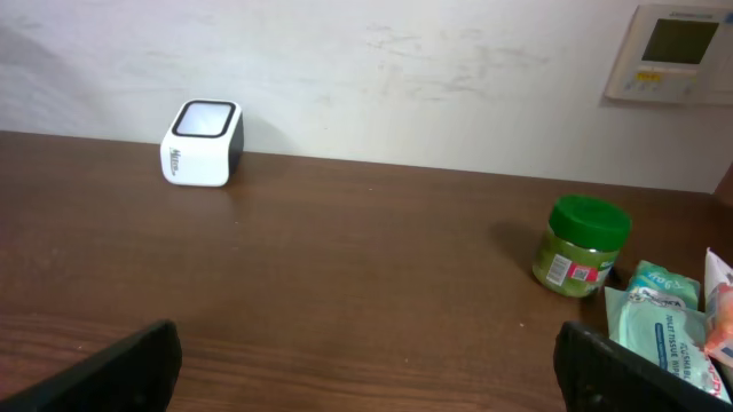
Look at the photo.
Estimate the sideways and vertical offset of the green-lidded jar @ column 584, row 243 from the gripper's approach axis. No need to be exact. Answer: Shift 20 cm to the right and 10 cm down.
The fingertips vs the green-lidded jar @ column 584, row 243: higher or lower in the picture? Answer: In the picture, the fingertips appear lower than the green-lidded jar @ column 584, row 243.
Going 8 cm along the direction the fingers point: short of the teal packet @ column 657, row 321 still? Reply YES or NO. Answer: YES.
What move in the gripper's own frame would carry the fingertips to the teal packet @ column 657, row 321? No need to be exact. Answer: Measured from the fingertips in the gripper frame, the teal packet @ column 657, row 321 lies 23 cm to the right, 13 cm down and 16 cm forward.
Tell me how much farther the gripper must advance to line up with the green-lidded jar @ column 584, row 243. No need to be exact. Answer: 23 cm ahead.
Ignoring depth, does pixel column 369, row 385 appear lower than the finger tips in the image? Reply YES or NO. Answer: YES.
